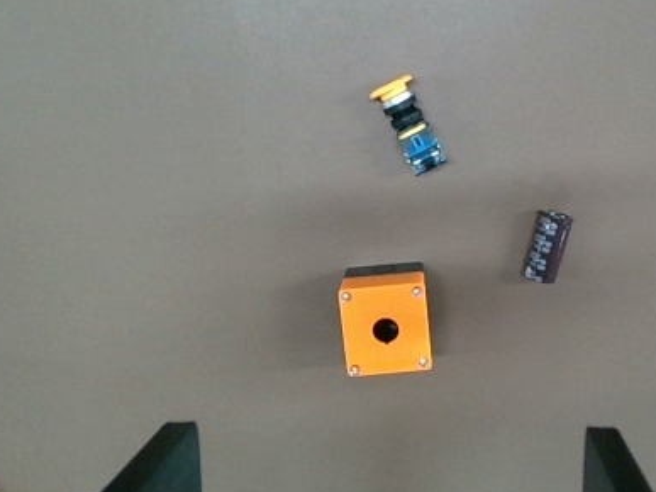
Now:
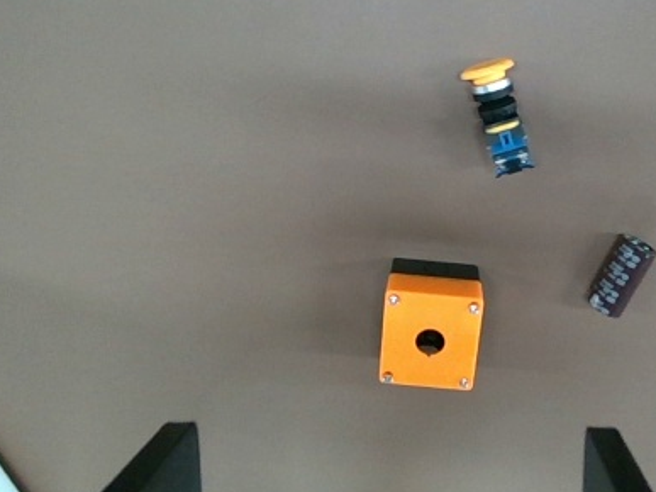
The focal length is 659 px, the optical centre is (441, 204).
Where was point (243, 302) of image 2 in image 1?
[221, 334]
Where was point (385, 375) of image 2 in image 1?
[353, 369]
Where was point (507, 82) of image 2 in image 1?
[409, 93]
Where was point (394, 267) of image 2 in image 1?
[346, 274]
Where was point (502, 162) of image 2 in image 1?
[419, 162]
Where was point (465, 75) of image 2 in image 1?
[372, 94]
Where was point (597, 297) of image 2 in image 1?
[529, 268]
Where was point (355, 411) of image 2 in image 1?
[339, 419]
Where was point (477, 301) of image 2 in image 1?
[419, 285]
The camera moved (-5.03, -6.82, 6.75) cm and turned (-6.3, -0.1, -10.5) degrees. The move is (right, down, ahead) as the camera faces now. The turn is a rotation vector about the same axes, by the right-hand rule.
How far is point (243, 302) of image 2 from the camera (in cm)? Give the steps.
Match in image 1: (221, 334)
Lens distortion: small
Without the rotation = (221, 334) rotated by (6.3, 0.1, 10.5) degrees = (212, 219)
Shift in y = 219 - 302 = -83 px
Pixels from centre = 219 - 204 = 15 px
Depth = (focal length * move down - pixels from centre * move ahead) / shift = (659 * (-6.82) - 15 * 6.75) / (-83) = (-4494.38 - 101.25) / (-83) = -4595.63 / (-83) = 55.4 cm
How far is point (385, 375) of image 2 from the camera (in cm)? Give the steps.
Match in image 1: (353, 369)
Lens distortion: small
Without the rotation = (353, 369) rotated by (6.3, 0.1, 10.5) degrees = (334, 276)
Shift in y = 276 - 375 = -99 px
Pixels from centre = 276 - 204 = 72 px
Depth = (focal length * move down - pixels from centre * move ahead) / shift = (659 * (-6.82) - 72 * 6.75) / (-99) = (-4494.38 - 486) / (-99) = -4980.38 / (-99) = 50.3 cm
